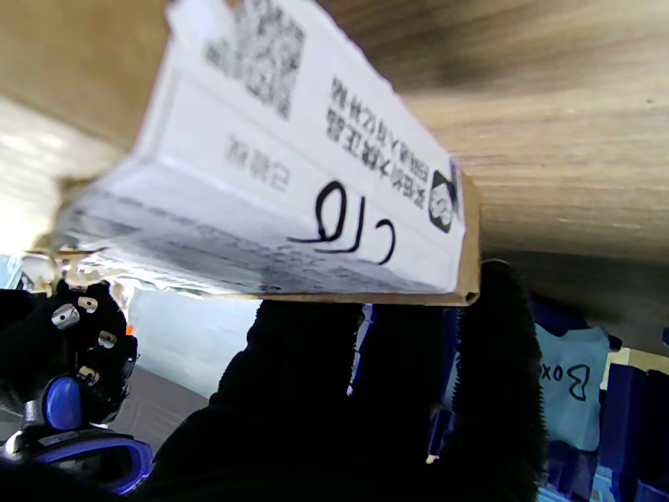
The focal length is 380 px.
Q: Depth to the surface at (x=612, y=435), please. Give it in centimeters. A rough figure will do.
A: I'd say 26 cm.
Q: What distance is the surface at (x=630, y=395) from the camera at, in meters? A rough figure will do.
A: The surface at (x=630, y=395) sits about 0.26 m away.
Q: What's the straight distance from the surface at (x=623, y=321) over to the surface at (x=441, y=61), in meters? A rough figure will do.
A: It comes to 0.30 m.
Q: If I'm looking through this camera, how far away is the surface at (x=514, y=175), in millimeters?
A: It's 164 mm away.
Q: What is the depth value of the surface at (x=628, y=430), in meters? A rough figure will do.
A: Somewhere near 0.26 m.
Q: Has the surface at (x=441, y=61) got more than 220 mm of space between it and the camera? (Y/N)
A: N.
